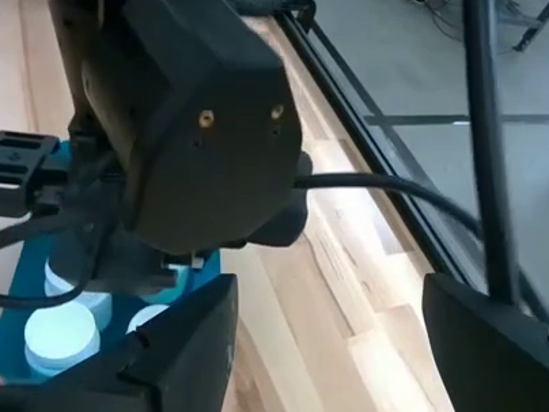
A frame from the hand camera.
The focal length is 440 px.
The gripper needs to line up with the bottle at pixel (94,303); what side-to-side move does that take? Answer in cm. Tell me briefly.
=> Something like 14 cm left.
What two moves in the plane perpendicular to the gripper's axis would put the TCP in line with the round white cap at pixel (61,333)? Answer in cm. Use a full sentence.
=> It's 14 cm left and 9 cm down in the gripper's frame.
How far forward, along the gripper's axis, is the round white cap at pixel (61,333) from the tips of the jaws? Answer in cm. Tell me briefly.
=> Roughly 11 cm ahead of the tips.
